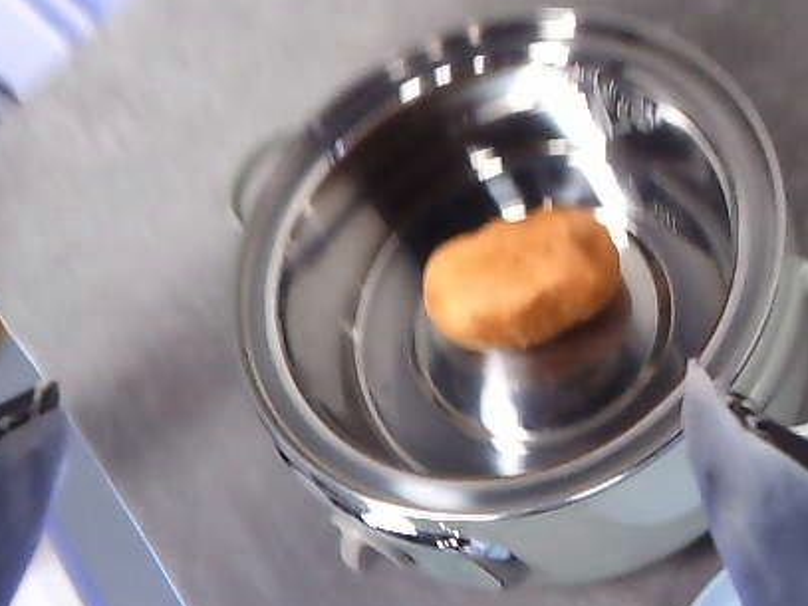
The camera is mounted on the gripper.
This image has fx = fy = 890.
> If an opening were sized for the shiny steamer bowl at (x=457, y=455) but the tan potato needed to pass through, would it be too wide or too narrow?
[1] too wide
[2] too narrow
1
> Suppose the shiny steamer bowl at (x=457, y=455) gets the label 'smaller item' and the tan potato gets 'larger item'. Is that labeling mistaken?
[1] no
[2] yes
2
